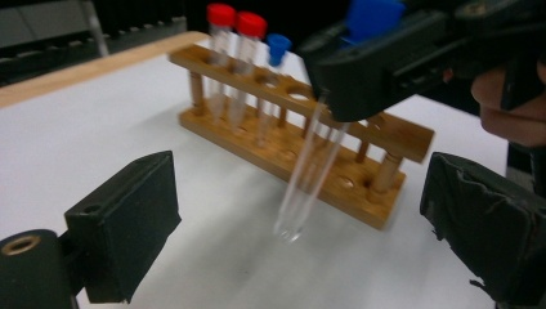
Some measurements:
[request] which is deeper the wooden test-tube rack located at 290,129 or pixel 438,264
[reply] wooden test-tube rack located at 290,129
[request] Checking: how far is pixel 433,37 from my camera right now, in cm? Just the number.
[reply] 8.3
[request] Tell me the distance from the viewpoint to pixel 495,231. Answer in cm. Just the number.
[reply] 6.5
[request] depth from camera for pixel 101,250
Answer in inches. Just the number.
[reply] 2.4
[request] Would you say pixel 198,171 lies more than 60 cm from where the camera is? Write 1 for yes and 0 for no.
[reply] 0
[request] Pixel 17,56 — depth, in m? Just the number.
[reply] 1.691
